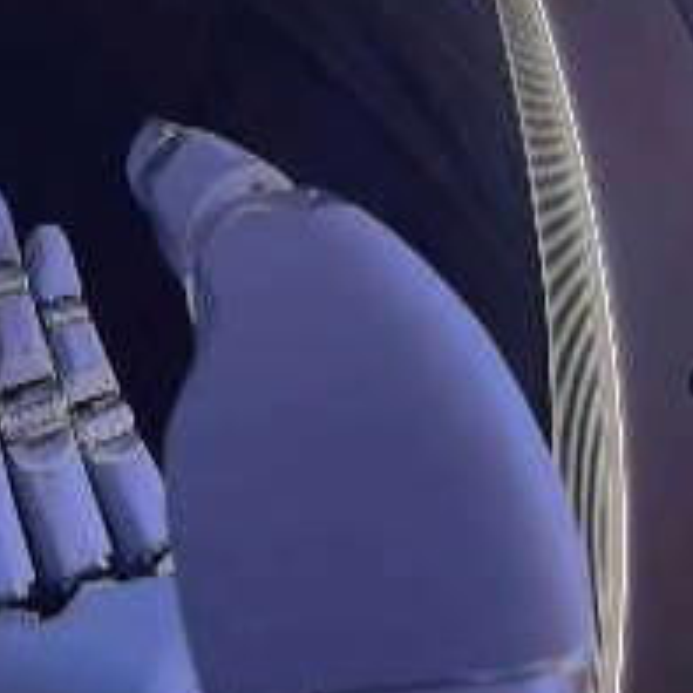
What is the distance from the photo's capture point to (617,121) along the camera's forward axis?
181.4 centimetres

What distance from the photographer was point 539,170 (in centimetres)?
204.4

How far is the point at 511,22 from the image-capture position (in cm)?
223.8

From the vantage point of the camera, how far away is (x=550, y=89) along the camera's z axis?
2067mm

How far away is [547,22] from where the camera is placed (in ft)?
6.888

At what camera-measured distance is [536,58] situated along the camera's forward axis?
2133 mm

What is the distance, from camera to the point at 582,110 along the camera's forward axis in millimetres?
1954

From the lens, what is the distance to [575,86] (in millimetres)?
1983
